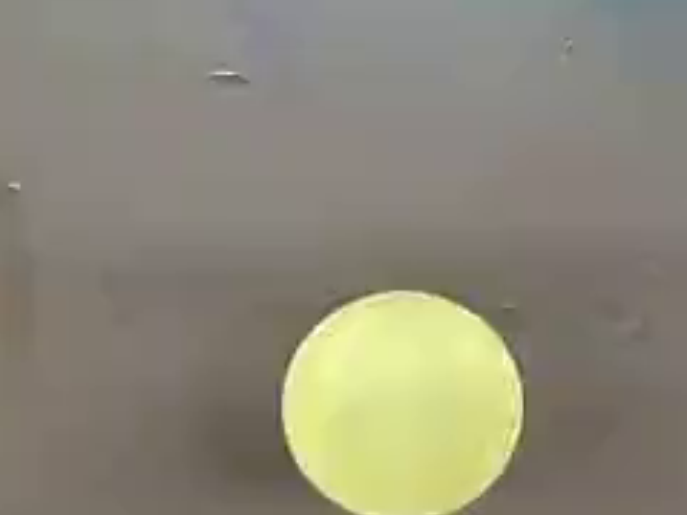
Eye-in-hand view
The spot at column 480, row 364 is 4.0 centimeters above the table.
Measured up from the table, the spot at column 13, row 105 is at 0.0 centimeters.
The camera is 57.0 centimeters above the table.
